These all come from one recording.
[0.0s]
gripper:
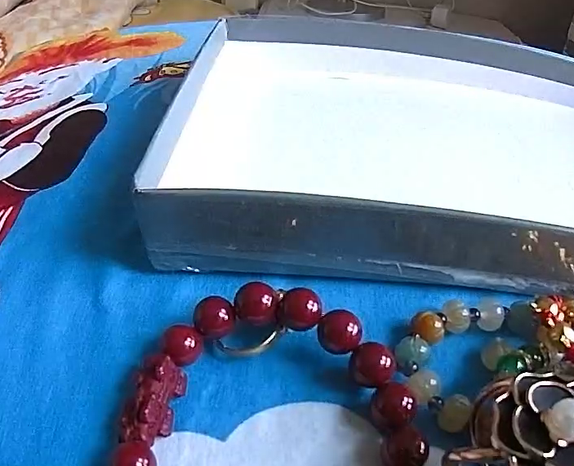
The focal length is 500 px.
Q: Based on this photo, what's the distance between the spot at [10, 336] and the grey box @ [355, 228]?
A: 11.0 centimeters
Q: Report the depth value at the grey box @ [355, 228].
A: 13.8 centimeters
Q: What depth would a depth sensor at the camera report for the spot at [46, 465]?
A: 10.7 centimeters
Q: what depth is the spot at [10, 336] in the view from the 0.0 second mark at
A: 13.8 centimeters
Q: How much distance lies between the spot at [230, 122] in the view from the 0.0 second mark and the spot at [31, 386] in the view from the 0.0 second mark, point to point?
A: 14.3 centimeters
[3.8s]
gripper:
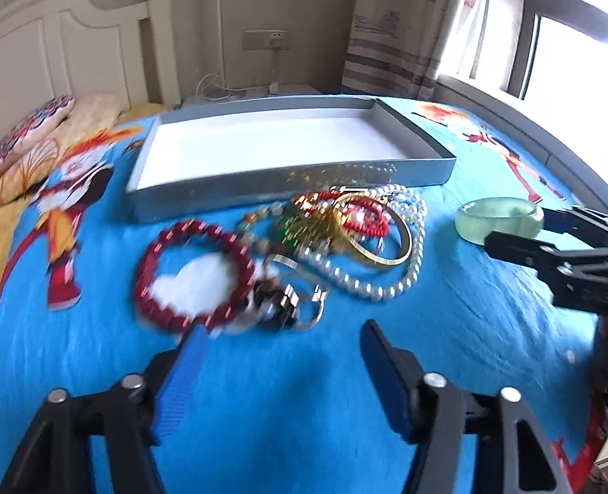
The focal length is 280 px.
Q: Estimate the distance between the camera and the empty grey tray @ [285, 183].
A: 20.2 centimeters
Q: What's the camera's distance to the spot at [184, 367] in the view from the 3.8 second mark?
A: 8.1 centimeters
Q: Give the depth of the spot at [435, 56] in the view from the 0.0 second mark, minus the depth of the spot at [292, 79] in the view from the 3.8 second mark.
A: -73.6 centimeters
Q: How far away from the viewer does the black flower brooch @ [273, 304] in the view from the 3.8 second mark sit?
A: 13.2 centimeters
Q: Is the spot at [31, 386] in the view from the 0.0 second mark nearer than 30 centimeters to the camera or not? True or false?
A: true
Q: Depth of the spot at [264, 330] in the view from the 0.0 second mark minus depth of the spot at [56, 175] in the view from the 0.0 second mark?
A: -6.4 centimeters
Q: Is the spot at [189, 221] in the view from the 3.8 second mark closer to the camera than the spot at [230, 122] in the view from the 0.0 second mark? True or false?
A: true
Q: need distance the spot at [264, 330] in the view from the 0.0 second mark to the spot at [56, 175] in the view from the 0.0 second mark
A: 12.6 centimeters
